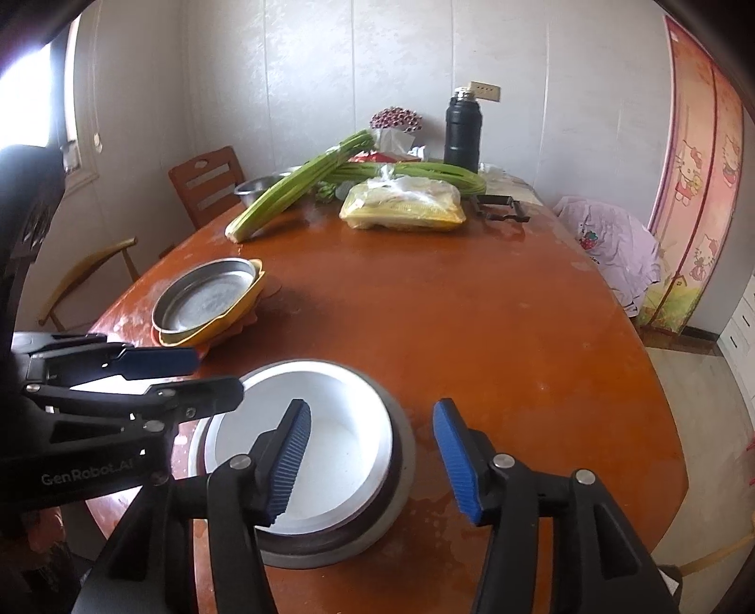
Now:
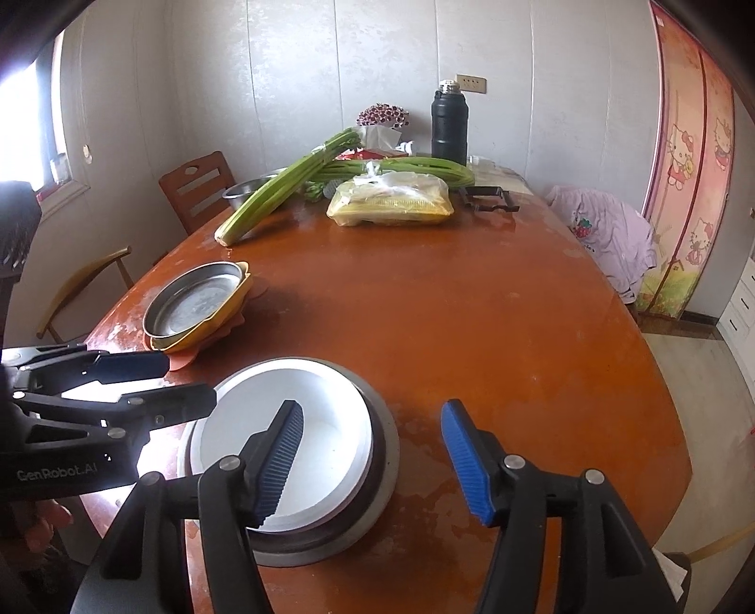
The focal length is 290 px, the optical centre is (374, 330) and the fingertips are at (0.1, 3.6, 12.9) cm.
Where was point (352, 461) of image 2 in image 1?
[372, 466]
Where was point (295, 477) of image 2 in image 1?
[310, 478]
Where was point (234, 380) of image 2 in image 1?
[249, 380]
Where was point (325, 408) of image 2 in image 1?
[340, 411]
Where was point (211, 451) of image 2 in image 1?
[225, 450]
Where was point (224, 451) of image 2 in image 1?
[235, 450]
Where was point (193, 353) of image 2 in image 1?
[204, 350]
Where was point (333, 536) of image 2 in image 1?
[350, 539]
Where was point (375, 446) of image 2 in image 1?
[394, 452]
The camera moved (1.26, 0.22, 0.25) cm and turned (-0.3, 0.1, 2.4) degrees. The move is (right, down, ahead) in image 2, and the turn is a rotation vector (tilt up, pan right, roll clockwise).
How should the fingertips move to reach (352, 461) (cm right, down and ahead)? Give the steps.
Same point in image 1: (372, 466)
Lens distortion: too large to triangulate
Estimated depth ≈ 13.1 cm
Right of the camera ≈ -1.1 cm
Down from the camera ≈ 6.4 cm
From the fingertips = (right, down, depth) - fingertips = (-1.1, 6.4, 13.1) - (0.1, 3.6, 12.9) = (-1.2, 2.8, 0.2) cm
Between the fingers? no
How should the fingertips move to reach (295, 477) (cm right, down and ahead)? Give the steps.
Same point in image 1: (310, 478)
Lens distortion: too large to triangulate
Estimated depth ≈ 17.3 cm
Right of the camera ≈ -5.3 cm
Down from the camera ≈ 9.9 cm
From the fingertips = (right, down, depth) - fingertips = (-5.3, 9.9, 17.3) - (0.1, 3.6, 12.9) = (-5.4, 6.3, 4.4) cm
Between the fingers? no
